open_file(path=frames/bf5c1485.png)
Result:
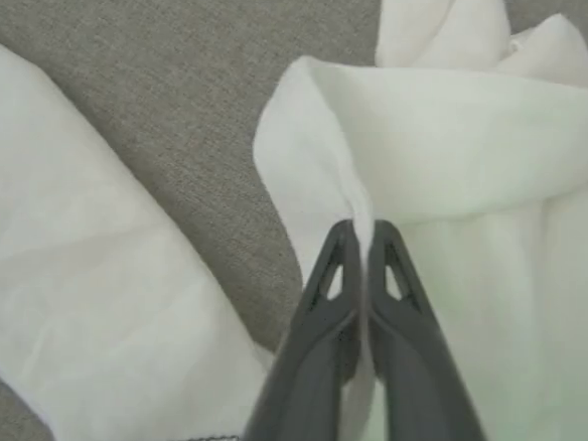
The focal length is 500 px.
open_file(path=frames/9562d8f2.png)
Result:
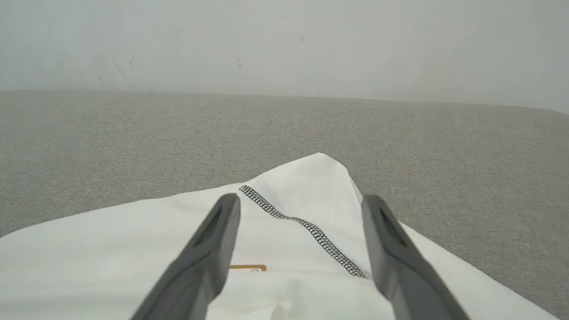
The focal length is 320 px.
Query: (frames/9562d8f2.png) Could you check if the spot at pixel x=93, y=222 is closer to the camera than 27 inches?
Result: yes
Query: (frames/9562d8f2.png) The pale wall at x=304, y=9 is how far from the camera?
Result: 21.1 inches
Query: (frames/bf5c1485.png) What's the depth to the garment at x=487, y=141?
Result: 5.5 inches
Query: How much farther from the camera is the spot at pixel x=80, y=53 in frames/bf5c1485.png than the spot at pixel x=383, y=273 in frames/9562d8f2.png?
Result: 4.0 inches
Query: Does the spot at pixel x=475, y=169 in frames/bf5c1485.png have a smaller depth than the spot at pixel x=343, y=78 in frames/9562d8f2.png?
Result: yes
